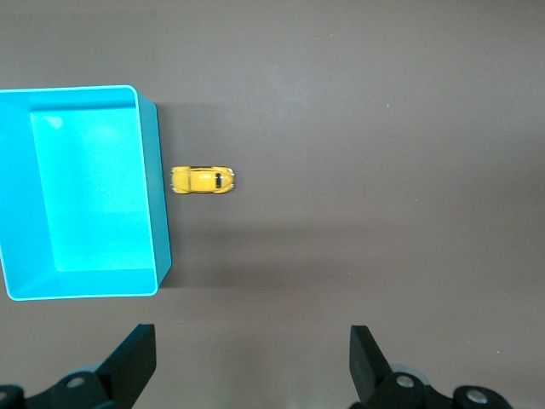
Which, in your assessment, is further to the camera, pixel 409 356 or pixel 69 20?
pixel 409 356

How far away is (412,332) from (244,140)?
492 millimetres

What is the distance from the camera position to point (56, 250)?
24.32 inches

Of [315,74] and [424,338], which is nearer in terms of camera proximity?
[315,74]

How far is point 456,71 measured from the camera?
0.56 m

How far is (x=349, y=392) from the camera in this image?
2.202 feet

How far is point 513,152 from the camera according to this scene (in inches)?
22.93

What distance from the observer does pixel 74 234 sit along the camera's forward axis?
612 millimetres

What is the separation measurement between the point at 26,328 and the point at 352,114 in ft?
2.44

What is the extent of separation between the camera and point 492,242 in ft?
2.01

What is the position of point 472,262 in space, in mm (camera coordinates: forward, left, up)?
(620, -373, -102)

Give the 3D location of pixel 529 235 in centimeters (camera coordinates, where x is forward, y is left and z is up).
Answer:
(61.0, -47.4, -5.1)

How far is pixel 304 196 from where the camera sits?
1.962ft

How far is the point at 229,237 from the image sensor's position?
2.009ft

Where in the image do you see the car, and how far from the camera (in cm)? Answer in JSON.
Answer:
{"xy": [203, 181], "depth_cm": 55.8}

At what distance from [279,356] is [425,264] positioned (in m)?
0.34

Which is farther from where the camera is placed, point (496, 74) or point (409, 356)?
point (409, 356)

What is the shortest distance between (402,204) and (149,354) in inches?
21.35
